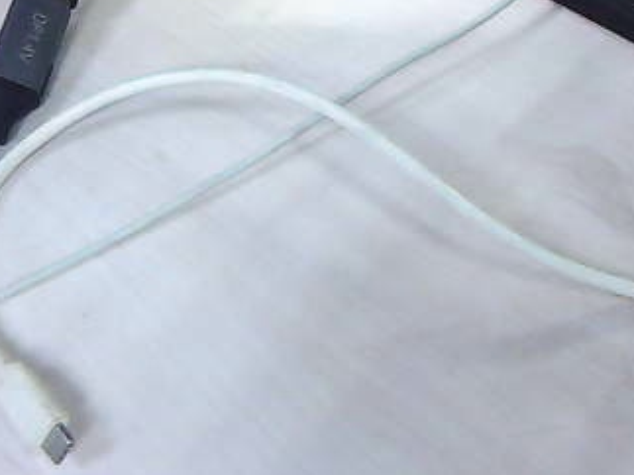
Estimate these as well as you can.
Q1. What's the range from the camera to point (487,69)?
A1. ~311mm

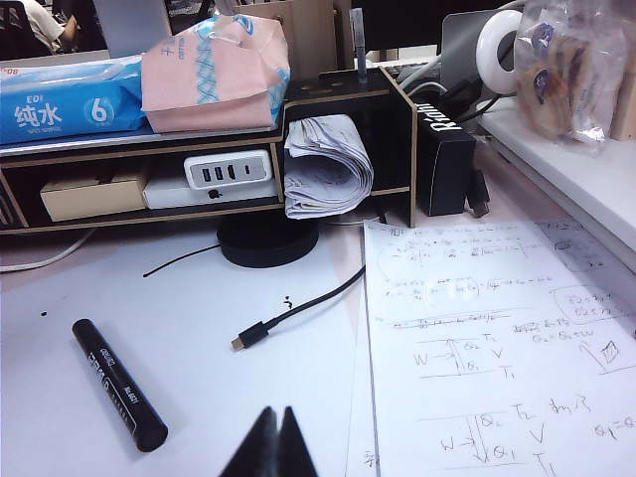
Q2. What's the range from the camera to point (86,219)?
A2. ~437mm

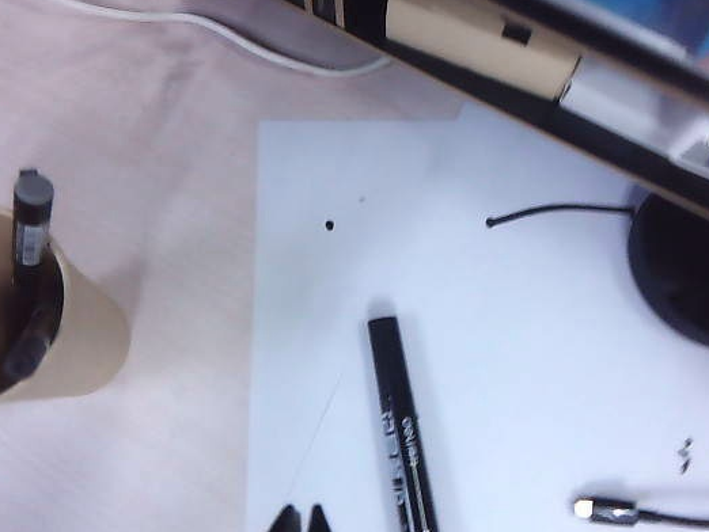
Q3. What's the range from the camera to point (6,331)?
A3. ~290mm

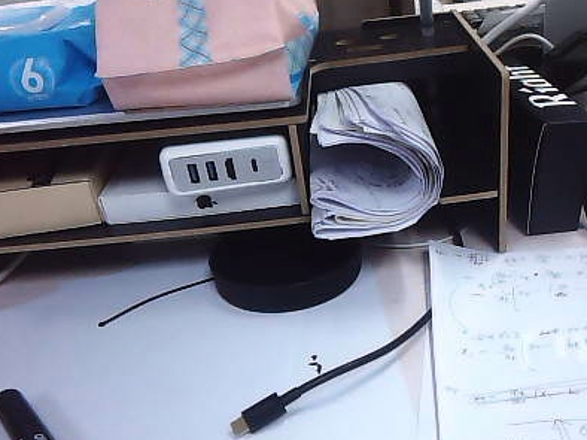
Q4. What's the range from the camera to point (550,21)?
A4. ~606mm

